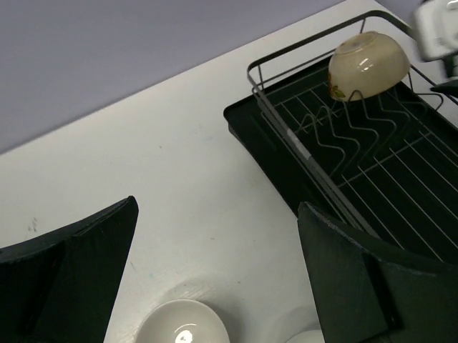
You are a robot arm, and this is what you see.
Is 40 cm more than the distance from the fingertips to the white bowl at column 183, row 321? Yes
sideways move needed to align with the tan bowl at column 369, row 62? In cm, please. Digits only. Count left as positive. -19.7
Along the approach axis only, how far from the fingertips to the tan bowl at column 369, row 62? In cm, please. Digits only. 28.2
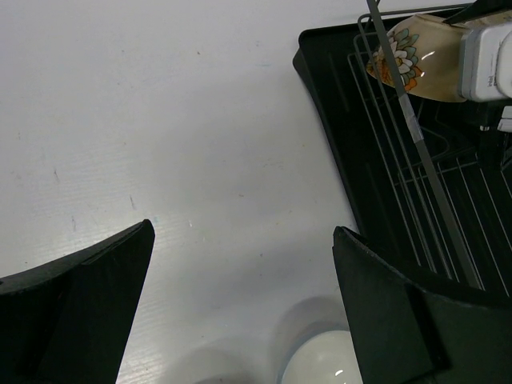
Is 18 cm more than the distance from the fingertips to the tan bowl at column 426, row 44? No
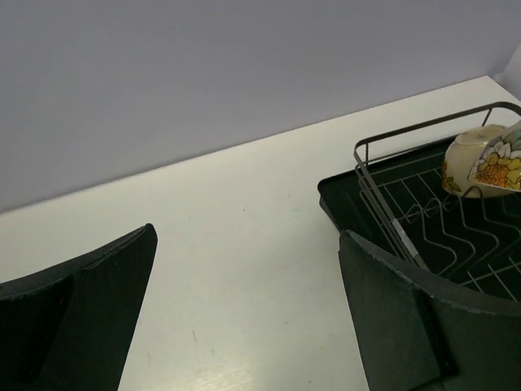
Is 20 cm more than the distance from the fingertips to the tan bowl at column 466, row 150? No
